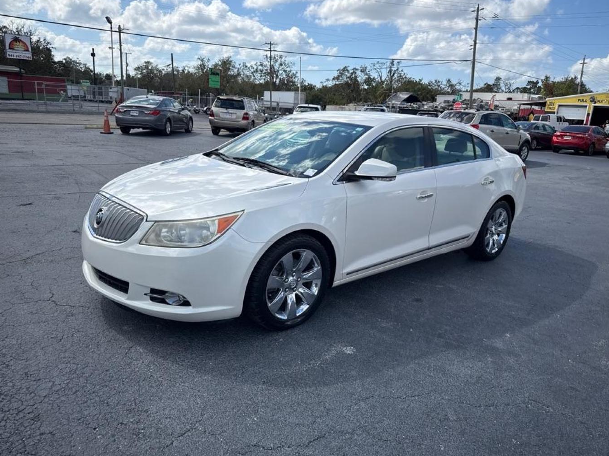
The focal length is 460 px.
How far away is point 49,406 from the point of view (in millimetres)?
2557

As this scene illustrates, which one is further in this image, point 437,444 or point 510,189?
point 510,189

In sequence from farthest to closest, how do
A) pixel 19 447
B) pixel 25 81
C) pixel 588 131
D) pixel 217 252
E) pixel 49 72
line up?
pixel 49 72
pixel 25 81
pixel 588 131
pixel 217 252
pixel 19 447

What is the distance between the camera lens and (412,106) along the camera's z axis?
4620cm

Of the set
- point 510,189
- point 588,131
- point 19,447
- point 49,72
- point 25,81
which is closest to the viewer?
point 19,447

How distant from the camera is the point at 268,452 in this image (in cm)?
235

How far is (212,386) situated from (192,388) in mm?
119

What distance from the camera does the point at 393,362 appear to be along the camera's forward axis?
3.25 meters

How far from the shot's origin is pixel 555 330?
393 centimetres

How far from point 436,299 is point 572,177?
12.5 meters

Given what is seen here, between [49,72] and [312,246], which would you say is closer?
[312,246]

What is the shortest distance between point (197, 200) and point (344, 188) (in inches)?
46.1

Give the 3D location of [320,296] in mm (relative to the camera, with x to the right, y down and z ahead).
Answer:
(130, 554, 3736)

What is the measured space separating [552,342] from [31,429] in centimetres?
364

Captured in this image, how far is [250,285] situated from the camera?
3.24 m

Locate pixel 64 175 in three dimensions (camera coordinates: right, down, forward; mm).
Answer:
(-4536, -995, 8755)

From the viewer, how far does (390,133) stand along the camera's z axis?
4.24 meters

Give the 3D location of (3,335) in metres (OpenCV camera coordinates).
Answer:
(-2.09, 0.74, 3.20)

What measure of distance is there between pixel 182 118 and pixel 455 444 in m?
18.8

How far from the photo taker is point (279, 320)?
3.46 metres

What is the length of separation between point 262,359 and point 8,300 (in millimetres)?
2178

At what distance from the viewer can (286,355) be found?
127 inches

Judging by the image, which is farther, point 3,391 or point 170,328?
point 170,328
